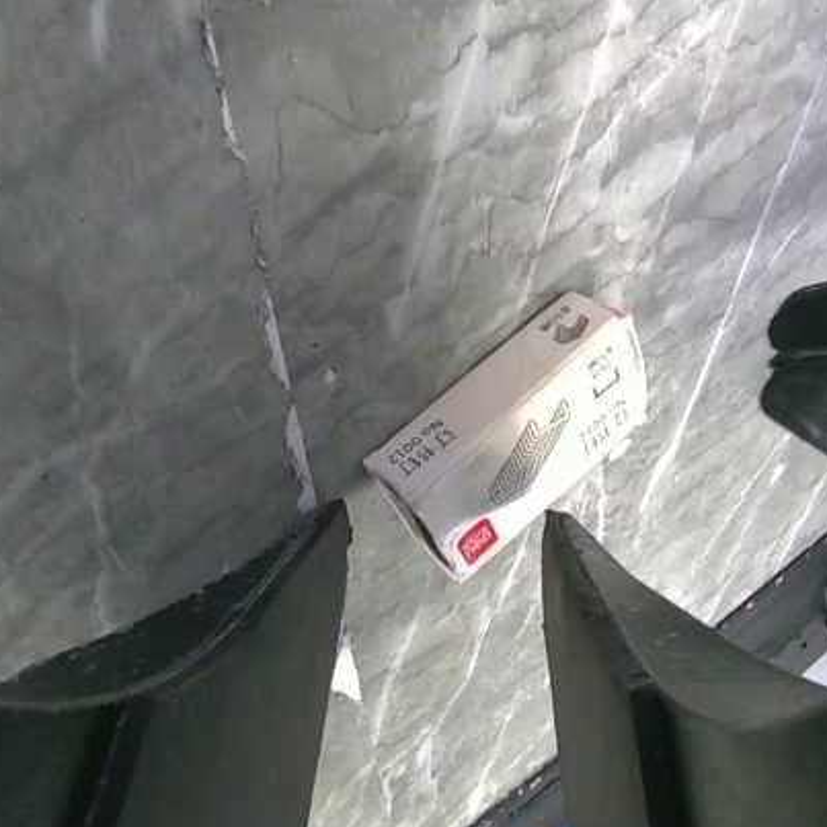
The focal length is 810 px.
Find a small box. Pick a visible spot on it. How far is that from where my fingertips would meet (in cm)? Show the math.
Where the fingertips would meet: at (443, 523), depth ≈ 14.9 cm
Small box: at (509, 429), depth ≈ 15.1 cm
Forward = object depth - fingertip depth = 15.1 - 14.9 = 0.2 cm
Right of the fingertips ≈ 1.2 cm
Down from the fingertips ≈ -1.7 cm
Straight-line distance = sqrt(forward^2 + right^2 + down^2) = sqrt(0.2^2 + 1.2^2 + (-1.7)^2) = 2.1 cm
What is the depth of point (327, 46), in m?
0.108
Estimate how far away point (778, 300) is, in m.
0.225
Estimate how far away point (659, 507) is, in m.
0.242
